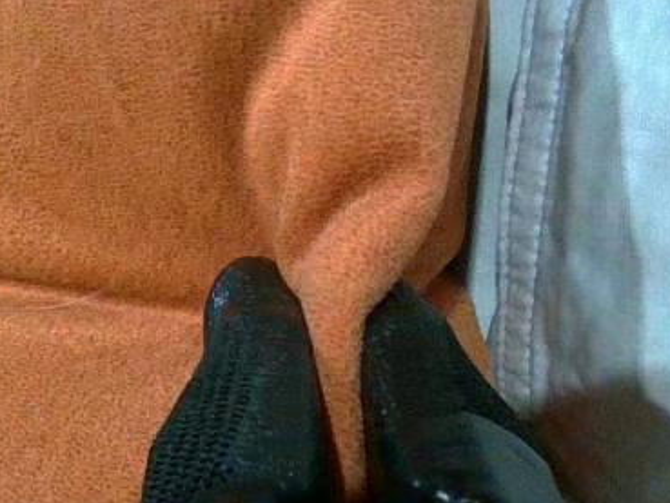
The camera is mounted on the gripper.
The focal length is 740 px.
(1) From where this photo was taken, how far away is pixel (182, 443)?
Options: 6.3 cm | 3.0 cm
Solution: 6.3 cm
(2) From where this photo was taken, how far away is pixel (53, 169)?
Options: 17.7 cm | 3.8 cm | 10.6 cm | 6.3 cm
Solution: 10.6 cm
(3) From where this photo was taken, how far away is pixel (380, 106)?
Options: 12.3 cm | 18.7 cm | 5.4 cm | 8.1 cm
Solution: 8.1 cm
(4) From where this photo was taken, how far away is pixel (365, 20)?
Options: 2.5 cm | 5.6 cm | 3.8 cm | 8.3 cm
Solution: 8.3 cm
(5) From where this photo was taken, how far away is pixel (62, 356)?
Options: 10.7 cm | 39.0 cm | 20.4 cm
Solution: 10.7 cm
